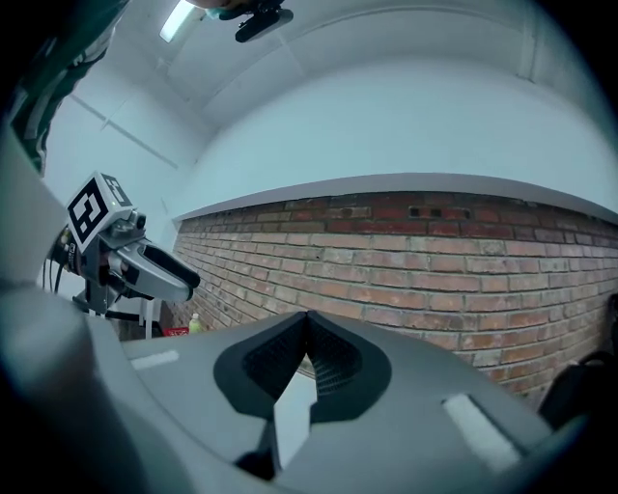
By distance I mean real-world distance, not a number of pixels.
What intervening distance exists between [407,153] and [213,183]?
46.98 inches

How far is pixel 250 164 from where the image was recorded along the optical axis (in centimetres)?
75.2

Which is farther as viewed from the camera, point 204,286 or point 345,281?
point 204,286

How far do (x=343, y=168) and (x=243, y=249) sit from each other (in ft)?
2.072

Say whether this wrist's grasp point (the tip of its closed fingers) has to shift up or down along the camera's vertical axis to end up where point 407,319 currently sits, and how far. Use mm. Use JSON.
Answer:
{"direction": "down", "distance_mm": 173}

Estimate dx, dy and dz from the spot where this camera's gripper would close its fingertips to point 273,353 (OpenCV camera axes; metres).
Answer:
(-0.012, 0.006, -0.040)

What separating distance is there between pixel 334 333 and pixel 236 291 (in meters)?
0.758

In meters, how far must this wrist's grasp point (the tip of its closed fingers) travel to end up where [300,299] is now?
0.449

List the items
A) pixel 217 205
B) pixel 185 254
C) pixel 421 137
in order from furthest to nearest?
1. pixel 185 254
2. pixel 217 205
3. pixel 421 137

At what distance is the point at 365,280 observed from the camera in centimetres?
44.8

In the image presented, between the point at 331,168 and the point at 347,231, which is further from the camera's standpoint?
the point at 347,231

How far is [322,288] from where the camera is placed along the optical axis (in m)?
0.505

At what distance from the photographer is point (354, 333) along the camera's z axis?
0.069 meters

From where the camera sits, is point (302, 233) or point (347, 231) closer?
point (347, 231)

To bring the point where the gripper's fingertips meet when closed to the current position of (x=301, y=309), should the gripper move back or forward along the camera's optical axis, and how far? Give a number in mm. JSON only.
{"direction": "forward", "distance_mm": 405}

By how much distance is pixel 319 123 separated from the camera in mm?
594

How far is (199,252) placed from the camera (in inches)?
39.94

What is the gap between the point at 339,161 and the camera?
46.4cm

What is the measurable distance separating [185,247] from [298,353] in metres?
1.658

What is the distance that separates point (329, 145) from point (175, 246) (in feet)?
6.555

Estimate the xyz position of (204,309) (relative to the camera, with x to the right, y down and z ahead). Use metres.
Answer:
(-0.683, 0.430, 0.781)

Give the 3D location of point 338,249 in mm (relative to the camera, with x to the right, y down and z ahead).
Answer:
(105, 23, 522)

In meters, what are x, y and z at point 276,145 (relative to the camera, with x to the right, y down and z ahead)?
(-0.177, -0.530, 0.693)

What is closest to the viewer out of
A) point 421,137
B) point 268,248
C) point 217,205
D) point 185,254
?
point 421,137

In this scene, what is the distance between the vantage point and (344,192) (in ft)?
1.708

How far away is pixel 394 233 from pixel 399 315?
26.4cm

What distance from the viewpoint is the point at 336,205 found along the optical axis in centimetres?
58.3
